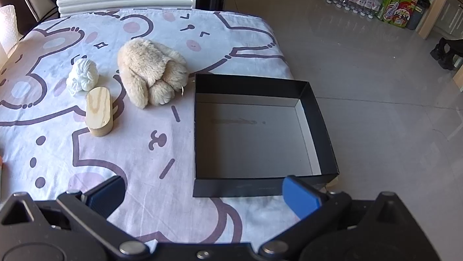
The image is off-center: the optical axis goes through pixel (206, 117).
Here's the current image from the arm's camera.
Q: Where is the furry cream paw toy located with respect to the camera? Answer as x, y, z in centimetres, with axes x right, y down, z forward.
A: [-8.6, -7.7, 39.8]
